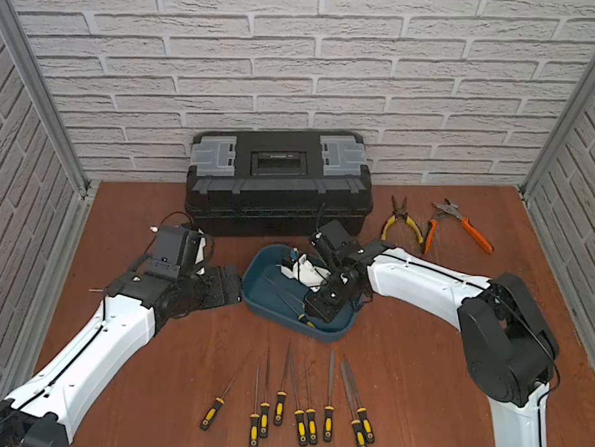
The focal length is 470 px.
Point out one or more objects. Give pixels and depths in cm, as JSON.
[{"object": "file tool five", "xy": [302, 424], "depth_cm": 84.2}, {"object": "black plastic toolbox", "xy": [240, 183], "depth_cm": 99.5}, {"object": "file tool six", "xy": [311, 438], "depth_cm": 82.4}, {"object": "file tool three", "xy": [265, 407], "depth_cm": 86.2}, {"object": "file tool four", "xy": [282, 394], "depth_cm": 88.0}, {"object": "file tool one", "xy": [207, 422], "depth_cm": 84.6}]
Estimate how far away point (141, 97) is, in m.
1.069
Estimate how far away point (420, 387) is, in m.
0.900
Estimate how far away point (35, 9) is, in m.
0.916
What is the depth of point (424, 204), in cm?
119.3
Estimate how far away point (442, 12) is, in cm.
91.9
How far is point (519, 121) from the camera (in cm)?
112.1
